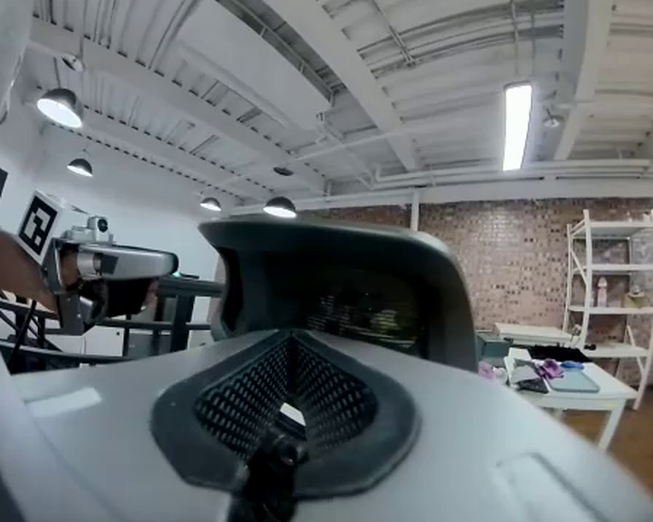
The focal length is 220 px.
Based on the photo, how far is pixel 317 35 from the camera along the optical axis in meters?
1.102

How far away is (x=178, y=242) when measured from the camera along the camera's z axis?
5227 millimetres

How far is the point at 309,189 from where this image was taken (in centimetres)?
496.0

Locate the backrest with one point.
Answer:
(351,282)

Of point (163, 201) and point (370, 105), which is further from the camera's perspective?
point (163, 201)

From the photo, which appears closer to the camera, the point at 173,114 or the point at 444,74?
the point at 444,74

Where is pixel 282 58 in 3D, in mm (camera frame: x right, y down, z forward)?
(-301, -1597, 1275)

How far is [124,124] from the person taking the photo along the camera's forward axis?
244.5 cm

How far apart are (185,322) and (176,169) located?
220.90 inches

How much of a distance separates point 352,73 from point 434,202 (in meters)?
2.340

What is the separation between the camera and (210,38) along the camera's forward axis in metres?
1.001

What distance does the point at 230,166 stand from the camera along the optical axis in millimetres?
4195

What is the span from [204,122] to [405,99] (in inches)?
96.94

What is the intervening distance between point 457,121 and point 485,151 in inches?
48.37

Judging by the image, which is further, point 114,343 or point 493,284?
point 114,343

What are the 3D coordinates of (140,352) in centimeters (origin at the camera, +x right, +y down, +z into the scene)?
(-532.8, 297.2, 503.7)

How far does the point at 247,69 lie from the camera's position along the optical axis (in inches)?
53.77

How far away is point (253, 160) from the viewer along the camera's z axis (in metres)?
3.822
